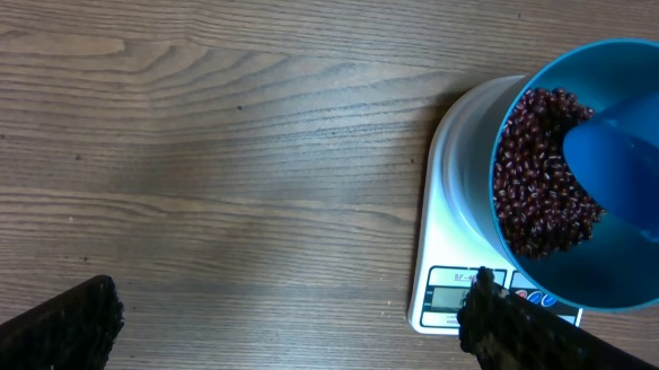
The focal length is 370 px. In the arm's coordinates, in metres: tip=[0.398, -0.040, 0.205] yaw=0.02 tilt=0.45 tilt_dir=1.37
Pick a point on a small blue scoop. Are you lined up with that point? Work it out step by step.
Small blue scoop: pixel (612, 143)
Where the gripper would land: (270, 204)
Error right in the picture ≈ 0.197 m
Error up in the picture ≈ 0.048 m
Picture right, in the arm's axes = (cos(yaw), sin(yaw)) = (cos(0.02), sin(0.02)) = (1.000, 0.020)
Picture up, in the arm's axes = (-sin(yaw), cos(yaw)) = (-0.020, 1.000)
Move = error right × picture right + error up × picture up = 0.197 × (1.000, 0.020) + 0.048 × (-0.020, 1.000) = (0.196, 0.052) m
Target = tip + move = (0.398, -0.040) + (0.196, 0.052) = (0.594, 0.012) m
Length of the move = √(0.196² + 0.052²) = 0.203 m
Lined up (within 0.02 m)? 0.203 ≥ 0.02, so no
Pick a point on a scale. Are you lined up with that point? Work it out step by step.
Scale: pixel (454, 249)
Where the gripper would land: (270, 204)
Error right in the picture ≈ 0.151 m
Error up in the picture ≈ -0.036 m
Picture right, in the arm's axes = (cos(yaw), sin(yaw)) = (cos(0.02), sin(0.02)) = (1.000, 0.020)
Picture up, in the arm's axes = (-sin(yaw), cos(yaw)) = (-0.020, 1.000)
Move = error right × picture right + error up × picture up = 0.151 × (1.000, 0.020) + (-0.036) × (-0.020, 1.000) = (0.152, -0.033) m
Target = tip + move = (0.398, -0.040) + (0.152, -0.033) = (0.550, -0.073) m
Length of the move = √(0.152² + (-0.033)²) = 0.156 m
Lined up (within 0.02 m)? 0.156 ≥ 0.02, so no
